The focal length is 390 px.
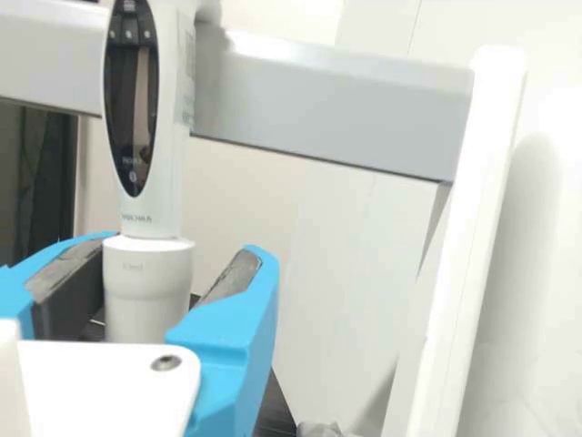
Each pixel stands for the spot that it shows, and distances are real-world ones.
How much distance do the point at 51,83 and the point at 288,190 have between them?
2.557 ft

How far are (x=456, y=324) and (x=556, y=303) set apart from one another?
0.054 metres

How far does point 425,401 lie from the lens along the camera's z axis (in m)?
0.169

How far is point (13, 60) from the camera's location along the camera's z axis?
0.631 feet

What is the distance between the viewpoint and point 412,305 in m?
0.190

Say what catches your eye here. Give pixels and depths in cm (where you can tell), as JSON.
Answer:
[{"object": "pipette", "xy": [145, 214]}, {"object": "tall rack", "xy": [337, 106], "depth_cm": 17.7}]

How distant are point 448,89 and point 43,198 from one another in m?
1.056

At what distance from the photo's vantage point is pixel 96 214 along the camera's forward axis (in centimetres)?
101.7

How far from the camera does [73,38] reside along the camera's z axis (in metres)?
0.188

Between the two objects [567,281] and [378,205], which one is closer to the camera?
[567,281]

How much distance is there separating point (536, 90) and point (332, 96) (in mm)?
107

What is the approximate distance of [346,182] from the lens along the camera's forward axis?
377mm

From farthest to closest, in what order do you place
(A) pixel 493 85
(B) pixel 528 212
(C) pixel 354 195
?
(C) pixel 354 195, (B) pixel 528 212, (A) pixel 493 85

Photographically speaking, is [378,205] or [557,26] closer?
[557,26]

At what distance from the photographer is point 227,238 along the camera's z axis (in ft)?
3.303

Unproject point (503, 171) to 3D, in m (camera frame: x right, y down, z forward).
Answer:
(0.087, -0.019, 0.167)

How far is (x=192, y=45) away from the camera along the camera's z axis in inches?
6.25

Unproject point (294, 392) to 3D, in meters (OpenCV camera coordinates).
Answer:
(-0.001, 0.188, 0.428)
